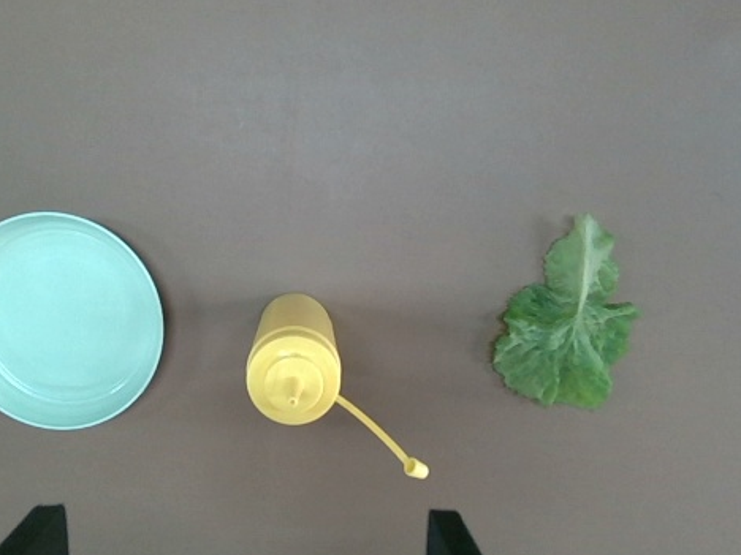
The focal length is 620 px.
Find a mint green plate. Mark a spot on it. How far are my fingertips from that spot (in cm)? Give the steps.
Where the fingertips would meet: at (253, 525), depth ≈ 16.4 cm
Mint green plate: at (53, 301), depth ≈ 55.7 cm
Ahead = object depth - fingertip depth = 55.7 - 16.4 = 39.3 cm
Right of the fingertips ≈ -20.9 cm
Down from the fingertips ≈ -6.1 cm
Total distance = √(ahead² + right² + down²) = √(39.3² + (-20.9)² + (-6.1)²) = 44.9 cm
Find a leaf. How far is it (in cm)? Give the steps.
Pixel: (566, 336)
Edges: (537, 401), (606, 231)
Span in pixels = √((606 - 537)² + (401 - 231)²) = 183 px
True span ≈ 16.0 cm
Distance from the camera = focal length × true span / span in pixels = 620 × 16.0 / 183 = 54.2 cm
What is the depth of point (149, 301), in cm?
54.6
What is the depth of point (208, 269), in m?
0.553
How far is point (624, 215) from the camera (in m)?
0.530
